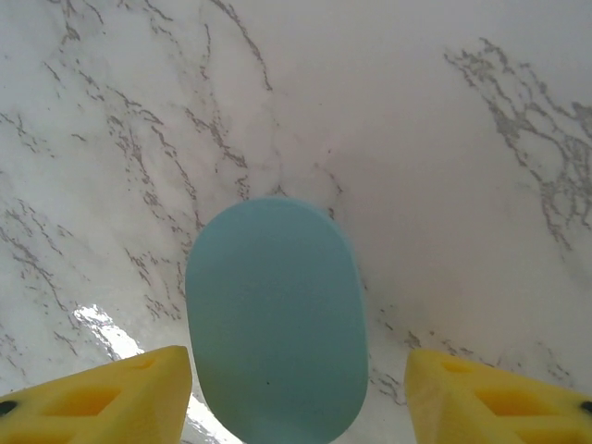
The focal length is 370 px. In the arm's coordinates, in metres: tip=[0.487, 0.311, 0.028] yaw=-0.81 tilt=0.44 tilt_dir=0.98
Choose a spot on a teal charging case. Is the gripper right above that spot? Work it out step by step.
Teal charging case: pixel (276, 319)
Where the gripper would land: (297, 363)
Gap right in the image: about -0.004 m
Gap up in the image: about 0.015 m
Image right, in the arm's axes = (cos(yaw), sin(yaw)) = (cos(-0.81), sin(-0.81)) = (0.689, -0.724)
Image up, in the arm's axes = (-sin(yaw), cos(yaw)) = (0.724, 0.689)
Move = gap right * image right + gap up * image up = -0.004 * (0.689, -0.724) + 0.015 * (0.724, 0.689) = (0.008, 0.013) m
Target = tip + move = (0.487, 0.311) + (0.008, 0.013) = (0.495, 0.324) m
Distance to move = sqrt(0.008^2 + 0.013^2) = 0.015 m
Lined up (within 0.02 m)? 0.015 < 0.02, so yes
